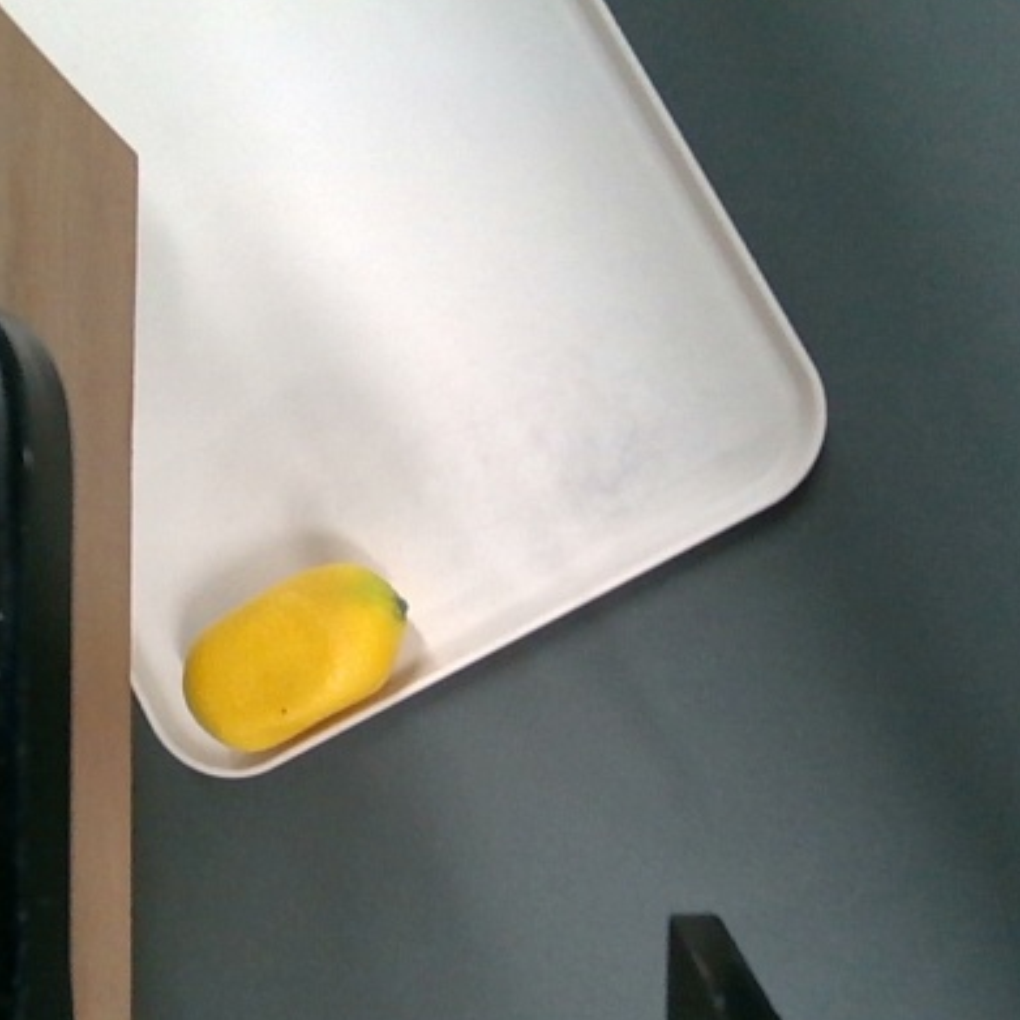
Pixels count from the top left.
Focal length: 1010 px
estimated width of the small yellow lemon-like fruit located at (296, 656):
5.0 centimetres
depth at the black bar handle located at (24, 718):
11.2 centimetres
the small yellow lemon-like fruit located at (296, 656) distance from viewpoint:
33.4 centimetres
